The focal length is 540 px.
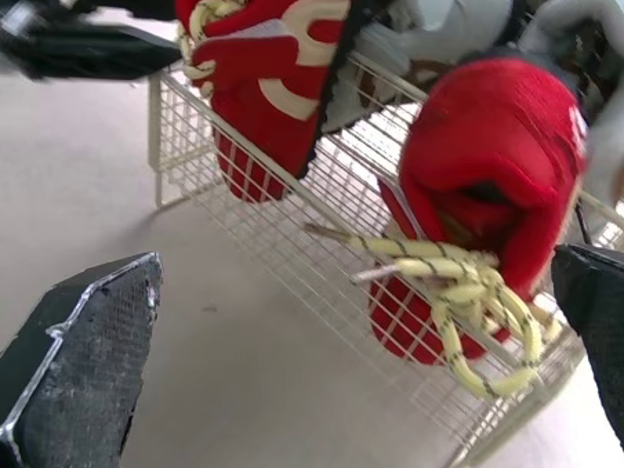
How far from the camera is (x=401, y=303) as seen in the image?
9.70 inches

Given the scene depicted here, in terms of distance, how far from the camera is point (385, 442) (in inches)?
10.97

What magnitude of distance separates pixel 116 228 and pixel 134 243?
0.018 metres

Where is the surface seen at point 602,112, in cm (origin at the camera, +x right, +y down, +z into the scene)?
(11.9, -5.0, 21.6)

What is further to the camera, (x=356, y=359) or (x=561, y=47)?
(x=356, y=359)

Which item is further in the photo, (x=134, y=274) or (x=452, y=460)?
(x=452, y=460)

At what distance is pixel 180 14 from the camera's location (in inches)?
9.23

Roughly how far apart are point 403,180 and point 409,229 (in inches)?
0.87

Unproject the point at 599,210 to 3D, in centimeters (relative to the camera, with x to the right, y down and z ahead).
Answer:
(11.6, -0.9, 21.4)

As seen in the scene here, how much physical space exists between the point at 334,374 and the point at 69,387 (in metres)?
0.242

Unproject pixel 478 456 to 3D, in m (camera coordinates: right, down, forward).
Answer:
(0.085, 0.114, 0.279)

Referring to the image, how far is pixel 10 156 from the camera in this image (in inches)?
14.45

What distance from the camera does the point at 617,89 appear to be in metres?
0.213

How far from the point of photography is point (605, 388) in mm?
86

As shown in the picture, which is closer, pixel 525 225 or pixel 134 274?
pixel 134 274

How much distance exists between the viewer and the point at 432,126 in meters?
0.182

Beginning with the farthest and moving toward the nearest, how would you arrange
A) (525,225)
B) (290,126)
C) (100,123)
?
(100,123), (290,126), (525,225)

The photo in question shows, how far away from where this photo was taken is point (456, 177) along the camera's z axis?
17.3 cm

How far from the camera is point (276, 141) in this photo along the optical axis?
0.265 metres

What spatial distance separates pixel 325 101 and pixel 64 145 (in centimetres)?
22.8

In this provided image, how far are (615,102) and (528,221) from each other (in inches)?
3.02

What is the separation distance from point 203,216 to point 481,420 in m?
0.210

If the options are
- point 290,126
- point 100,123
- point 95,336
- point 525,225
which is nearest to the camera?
point 95,336
